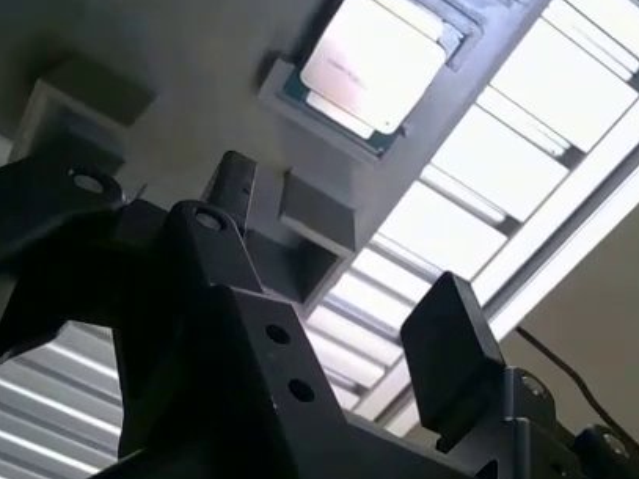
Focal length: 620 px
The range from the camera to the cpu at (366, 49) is 22.2 cm.
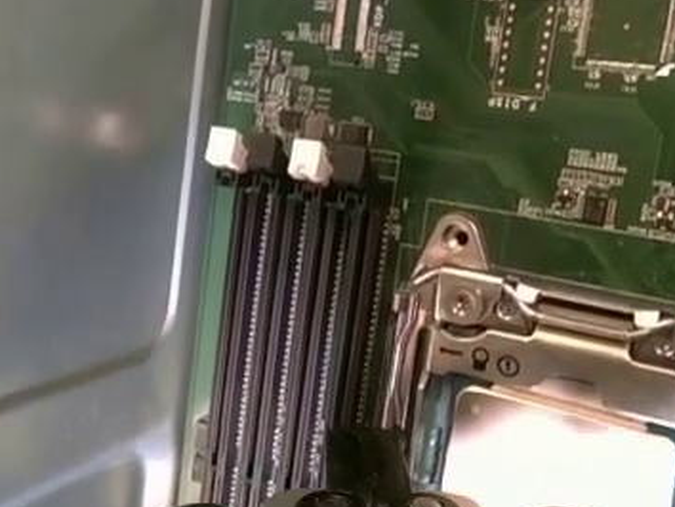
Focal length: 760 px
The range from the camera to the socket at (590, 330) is 14.4 cm.
